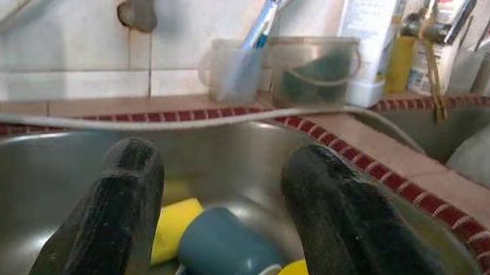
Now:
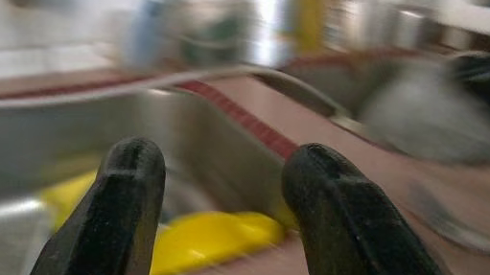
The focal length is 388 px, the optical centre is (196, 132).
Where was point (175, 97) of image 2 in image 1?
[276, 132]
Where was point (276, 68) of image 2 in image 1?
[371, 109]
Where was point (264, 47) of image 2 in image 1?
[363, 88]
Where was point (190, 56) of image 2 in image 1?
[291, 91]
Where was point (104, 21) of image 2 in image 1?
[205, 49]
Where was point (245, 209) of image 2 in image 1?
hidden
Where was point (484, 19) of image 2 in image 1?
out of view
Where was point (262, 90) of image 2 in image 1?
[370, 133]
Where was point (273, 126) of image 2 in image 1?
[401, 175]
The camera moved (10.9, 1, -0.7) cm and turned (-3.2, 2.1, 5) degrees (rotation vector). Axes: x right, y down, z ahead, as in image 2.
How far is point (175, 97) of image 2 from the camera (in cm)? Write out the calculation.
Match in image 1: (276, 132)
Lens distortion: small
Corrected for the turn = (276, 132) rotated by (3.2, -2.1, -5) degrees = (260, 104)
Parallax in x = 260 − 175 = 85 px
Pixels from centre = 260 − 196 = 64 px
Depth = (focal length × move right − pixels from centre × move ahead) ÷ parallax = (388 × 10.9 − 64 × (-0.7)) ÷ 85 = (4229.2 − (-44.8)) ÷ 85 = 4274 ÷ 85 = 50.3 cm
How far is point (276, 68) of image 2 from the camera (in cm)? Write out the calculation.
Match in image 1: (371, 109)
Lens distortion: small
Corrected for the turn = (371, 109) rotated by (3.2, -2.1, -5) degrees = (352, 73)
Parallax in x = 352 − 276 = 76 px
Pixels from centre = 352 − 196 = 156 px
Depth = (focal length × move right − pixels from centre × move ahead) ÷ parallax = (388 × 10.9 − 156 × (-0.7)) ÷ 76 = (4229.2 − (-109.2)) ÷ 76 = 4338.4 ÷ 76 = 57.1 cm
